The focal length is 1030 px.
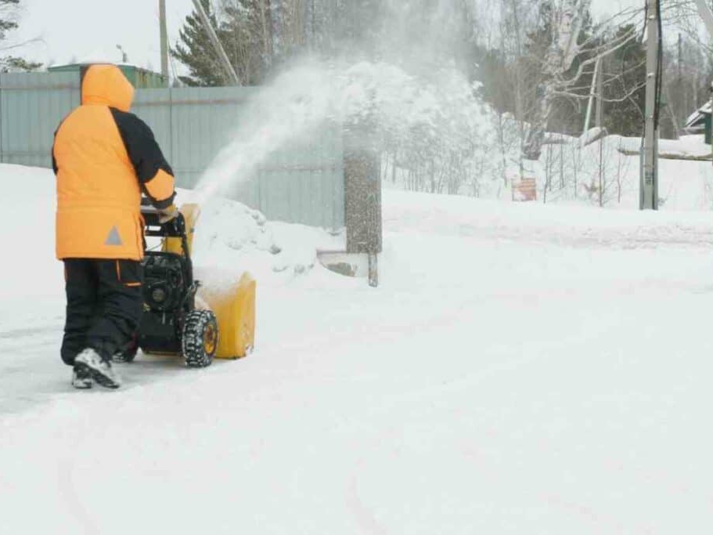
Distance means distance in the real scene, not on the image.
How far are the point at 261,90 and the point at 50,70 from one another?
723 centimetres

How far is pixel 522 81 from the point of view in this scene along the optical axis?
1310 inches

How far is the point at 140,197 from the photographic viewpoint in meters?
6.42

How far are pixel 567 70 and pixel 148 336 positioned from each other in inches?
1366

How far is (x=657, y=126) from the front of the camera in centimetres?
2271

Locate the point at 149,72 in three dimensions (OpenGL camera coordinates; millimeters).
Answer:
(-3685, 3463, -18372)

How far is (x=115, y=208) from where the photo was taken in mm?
6101

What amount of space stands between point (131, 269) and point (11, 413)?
121 centimetres

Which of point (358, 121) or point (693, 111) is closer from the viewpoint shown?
point (358, 121)

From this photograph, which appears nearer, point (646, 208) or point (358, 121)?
point (358, 121)

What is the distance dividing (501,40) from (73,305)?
25.3m

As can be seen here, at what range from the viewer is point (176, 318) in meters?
6.91

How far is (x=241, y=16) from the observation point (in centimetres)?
3084

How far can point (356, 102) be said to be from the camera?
1388 centimetres

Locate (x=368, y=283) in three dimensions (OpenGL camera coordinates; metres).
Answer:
(0.15, -0.20, -13.33)

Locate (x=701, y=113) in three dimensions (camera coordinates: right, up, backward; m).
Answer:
(16.34, 7.30, -48.53)

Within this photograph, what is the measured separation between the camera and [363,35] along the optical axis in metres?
14.4

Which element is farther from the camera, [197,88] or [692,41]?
[692,41]

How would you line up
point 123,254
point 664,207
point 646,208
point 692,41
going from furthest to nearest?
point 692,41
point 664,207
point 646,208
point 123,254

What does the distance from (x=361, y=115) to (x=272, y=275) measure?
2610 mm

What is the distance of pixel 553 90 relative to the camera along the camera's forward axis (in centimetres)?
3537

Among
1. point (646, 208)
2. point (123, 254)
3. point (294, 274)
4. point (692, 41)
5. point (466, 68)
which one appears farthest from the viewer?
point (692, 41)

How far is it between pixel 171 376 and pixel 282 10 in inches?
863
